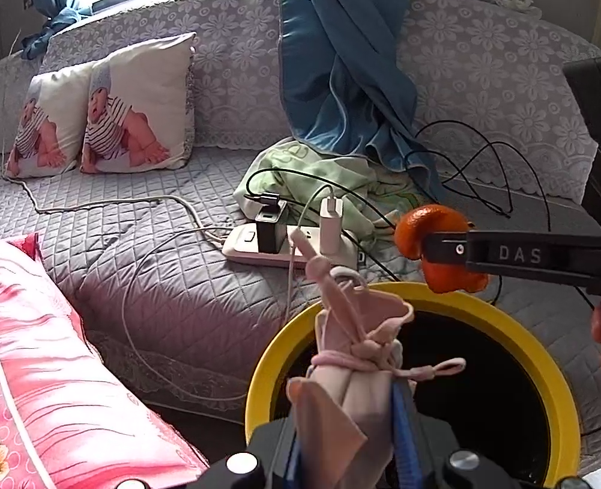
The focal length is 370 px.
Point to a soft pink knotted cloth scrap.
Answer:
(350, 368)

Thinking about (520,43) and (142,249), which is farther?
(520,43)

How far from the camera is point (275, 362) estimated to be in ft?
0.94

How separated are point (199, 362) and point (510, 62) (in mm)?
925

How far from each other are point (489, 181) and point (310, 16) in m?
0.59

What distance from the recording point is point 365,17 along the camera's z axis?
0.70 m

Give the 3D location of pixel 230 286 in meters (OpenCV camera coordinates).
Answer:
(-0.099, 0.056, 0.509)

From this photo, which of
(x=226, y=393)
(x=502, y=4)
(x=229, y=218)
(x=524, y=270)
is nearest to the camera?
(x=524, y=270)

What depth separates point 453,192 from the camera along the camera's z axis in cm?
76.6

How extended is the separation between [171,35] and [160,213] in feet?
2.16

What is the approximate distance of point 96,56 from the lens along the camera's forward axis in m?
1.05

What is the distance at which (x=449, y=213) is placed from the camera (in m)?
0.22

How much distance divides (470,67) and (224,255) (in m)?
0.71

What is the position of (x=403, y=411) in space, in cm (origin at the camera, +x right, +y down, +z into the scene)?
(2.9, 4.7, 9.5)

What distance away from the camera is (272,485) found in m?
0.07

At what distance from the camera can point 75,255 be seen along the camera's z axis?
59.6cm

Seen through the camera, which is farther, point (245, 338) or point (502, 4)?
point (502, 4)

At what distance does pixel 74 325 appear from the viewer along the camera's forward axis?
1.483 feet
